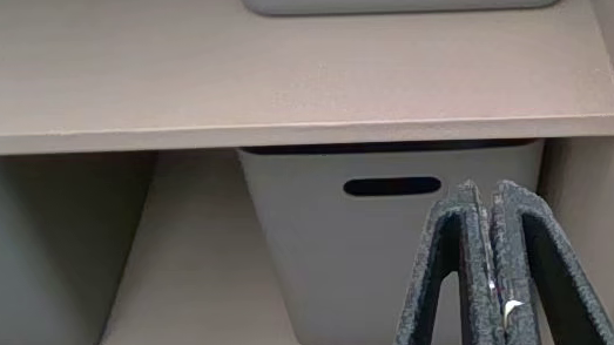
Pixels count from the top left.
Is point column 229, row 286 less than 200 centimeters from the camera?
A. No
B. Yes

B. Yes

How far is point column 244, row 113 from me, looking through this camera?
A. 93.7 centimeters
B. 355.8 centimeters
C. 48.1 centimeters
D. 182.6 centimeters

C. 48.1 centimeters

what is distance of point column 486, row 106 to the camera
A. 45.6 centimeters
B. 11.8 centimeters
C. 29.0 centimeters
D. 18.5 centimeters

A. 45.6 centimeters

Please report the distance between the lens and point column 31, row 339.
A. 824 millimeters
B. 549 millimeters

A. 824 millimeters

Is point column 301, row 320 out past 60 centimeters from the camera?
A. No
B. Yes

B. Yes

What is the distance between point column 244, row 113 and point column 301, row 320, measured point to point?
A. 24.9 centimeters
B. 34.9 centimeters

B. 34.9 centimeters

